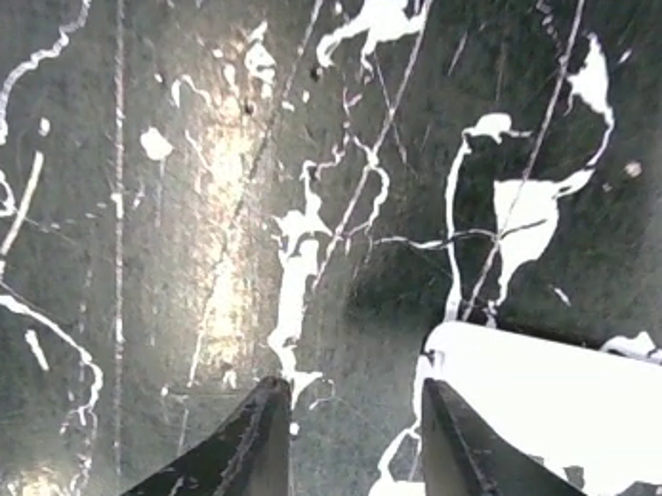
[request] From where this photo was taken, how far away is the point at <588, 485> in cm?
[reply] 16.6 cm
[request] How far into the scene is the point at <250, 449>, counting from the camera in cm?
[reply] 10.4 cm
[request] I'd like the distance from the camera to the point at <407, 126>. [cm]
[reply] 15.2 cm
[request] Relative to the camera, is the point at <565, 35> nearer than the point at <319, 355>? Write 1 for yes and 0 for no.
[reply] 1
